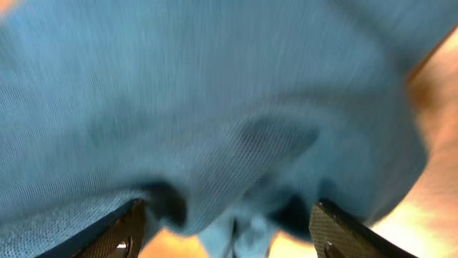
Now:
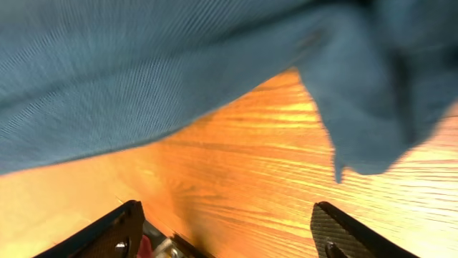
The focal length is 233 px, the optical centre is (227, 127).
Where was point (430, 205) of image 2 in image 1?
out of view
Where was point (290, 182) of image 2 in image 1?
out of view
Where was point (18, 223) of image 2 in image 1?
out of view
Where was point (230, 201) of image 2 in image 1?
out of view
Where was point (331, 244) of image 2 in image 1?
on the gripper
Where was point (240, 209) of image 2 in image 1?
out of view
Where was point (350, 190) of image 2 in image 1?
out of view
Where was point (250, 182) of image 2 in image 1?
out of view
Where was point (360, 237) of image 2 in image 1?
on the gripper
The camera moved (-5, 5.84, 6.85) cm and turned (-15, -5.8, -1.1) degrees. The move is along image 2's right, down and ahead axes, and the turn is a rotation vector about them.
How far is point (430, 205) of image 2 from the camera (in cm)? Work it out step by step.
Match in image 1: out of view, so can't triangulate
Depth ≈ 15.2 cm
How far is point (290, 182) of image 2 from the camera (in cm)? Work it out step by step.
Match in image 1: out of view, so can't triangulate
Depth ≈ 23.9 cm
